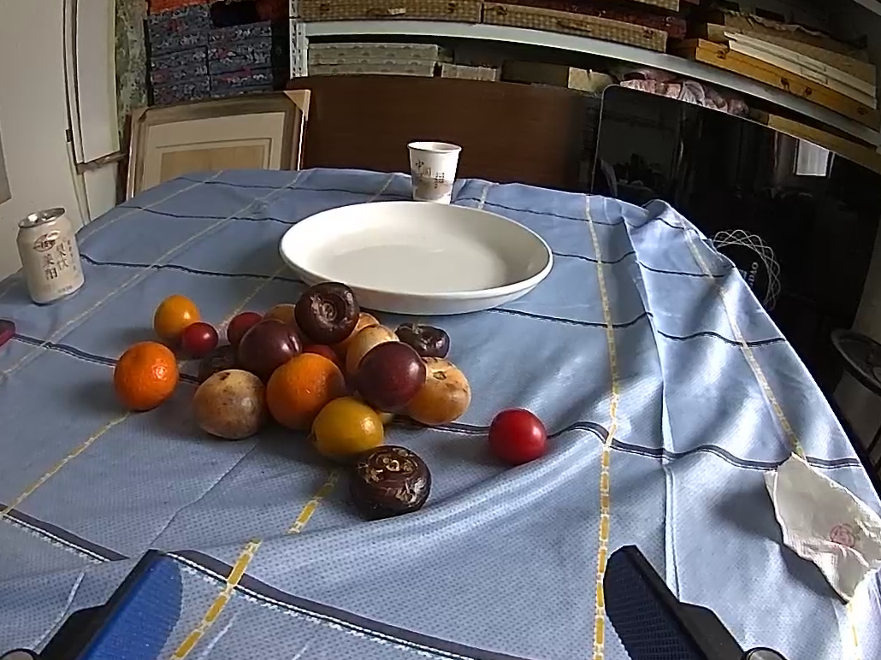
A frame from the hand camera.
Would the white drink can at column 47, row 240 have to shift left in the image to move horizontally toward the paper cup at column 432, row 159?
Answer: no
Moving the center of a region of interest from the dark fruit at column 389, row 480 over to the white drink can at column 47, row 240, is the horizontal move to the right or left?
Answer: left
